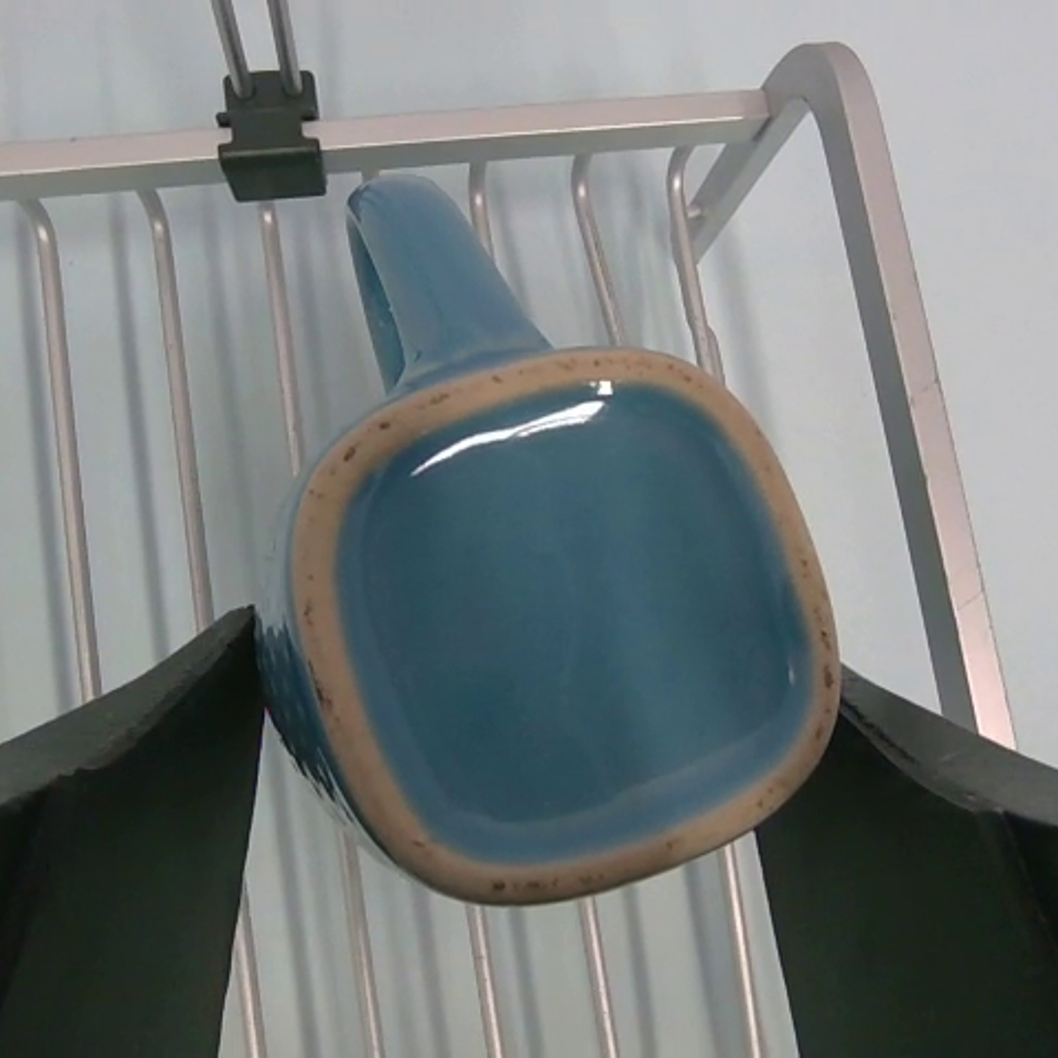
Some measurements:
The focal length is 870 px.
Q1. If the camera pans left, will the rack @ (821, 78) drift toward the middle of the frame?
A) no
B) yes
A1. A

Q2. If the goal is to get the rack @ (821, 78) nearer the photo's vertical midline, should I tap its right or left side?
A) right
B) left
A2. A

